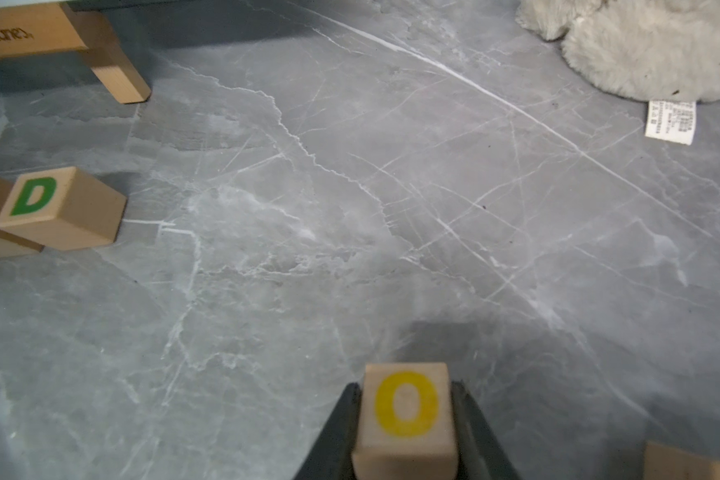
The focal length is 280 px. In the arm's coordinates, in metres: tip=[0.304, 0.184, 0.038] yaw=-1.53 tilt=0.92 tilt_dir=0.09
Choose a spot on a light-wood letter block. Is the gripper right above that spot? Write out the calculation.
Light-wood letter block: at (405, 457)
Going straight down, the gripper lands at: (395, 400)
Error right in the image: about 0.005 m
Error up in the image: about -0.011 m
Image right, in the arm's axes = (cos(yaw), sin(yaw)) = (cos(-1.53), sin(-1.53)) = (0.041, -0.999)
Image up, in the arm's axes = (-sin(yaw), cos(yaw)) = (0.999, 0.041)
Move = error right * image right + error up * image up = 0.005 * (0.041, -0.999) + (-0.011) * (0.999, 0.041) = (-0.011, -0.005) m
New position = tip + move = (0.304, 0.184) + (-0.011, -0.005) = (0.293, 0.179) m
Length of the move = sqrt((-0.011)^2 + (-0.005)^2) = 0.012 m
Lined up (within 0.02 m)? 0.012 < 0.02, so yes
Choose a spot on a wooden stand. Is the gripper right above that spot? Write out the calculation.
Wooden stand: at (87, 36)
Going straight down, the gripper lands at: (395, 400)
Error right in the image: about -0.177 m
Error up in the image: about 0.170 m
Image right, in the arm's axes = (cos(yaw), sin(yaw)) = (cos(-1.53), sin(-1.53)) = (0.041, -0.999)
Image up, in the arm's axes = (-sin(yaw), cos(yaw)) = (0.999, 0.041)
Move = error right * image right + error up * image up = -0.177 * (0.041, -0.999) + 0.170 * (0.999, 0.041) = (0.163, 0.184) m
New position = tip + move = (0.304, 0.184) + (0.163, 0.184) = (0.467, 0.368) m
Length of the move = sqrt(0.163^2 + 0.184^2) = 0.246 m
Lined up (within 0.02 m)? 0.246 >= 0.02, so no
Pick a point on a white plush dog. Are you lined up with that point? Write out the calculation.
White plush dog: at (678, 50)
Going straight down, the gripper lands at: (395, 400)
Error right in the image: about 0.145 m
Error up in the image: about 0.151 m
Image right, in the arm's axes = (cos(yaw), sin(yaw)) = (cos(-1.53), sin(-1.53)) = (0.041, -0.999)
Image up, in the arm's axes = (-sin(yaw), cos(yaw)) = (0.999, 0.041)
Move = error right * image right + error up * image up = 0.145 * (0.041, -0.999) + 0.151 * (0.999, 0.041) = (0.157, -0.139) m
New position = tip + move = (0.304, 0.184) + (0.157, -0.139) = (0.461, 0.045) m
Length of the move = sqrt(0.157^2 + (-0.139)^2) = 0.210 m
Lined up (within 0.02 m)? 0.210 >= 0.02, so no
